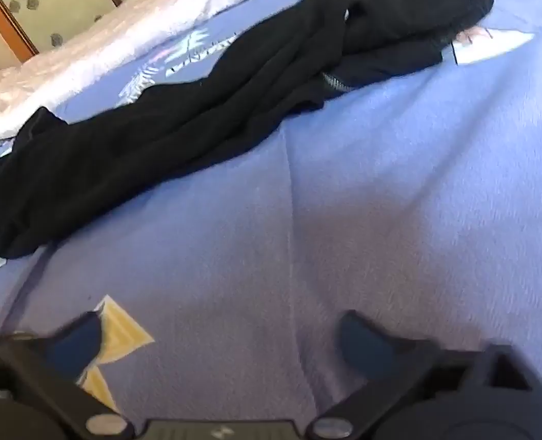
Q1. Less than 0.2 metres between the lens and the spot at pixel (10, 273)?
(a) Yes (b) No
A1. (b) No

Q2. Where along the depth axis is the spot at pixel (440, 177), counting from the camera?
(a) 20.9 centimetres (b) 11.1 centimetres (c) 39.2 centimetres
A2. (a) 20.9 centimetres

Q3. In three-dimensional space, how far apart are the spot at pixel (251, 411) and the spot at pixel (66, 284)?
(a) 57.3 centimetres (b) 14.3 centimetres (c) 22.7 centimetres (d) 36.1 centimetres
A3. (c) 22.7 centimetres

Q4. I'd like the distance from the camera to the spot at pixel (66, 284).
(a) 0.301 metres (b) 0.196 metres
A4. (a) 0.301 metres

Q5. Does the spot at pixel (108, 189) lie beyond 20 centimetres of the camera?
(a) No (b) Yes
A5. (b) Yes

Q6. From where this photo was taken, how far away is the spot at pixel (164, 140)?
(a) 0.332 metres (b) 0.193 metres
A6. (a) 0.332 metres

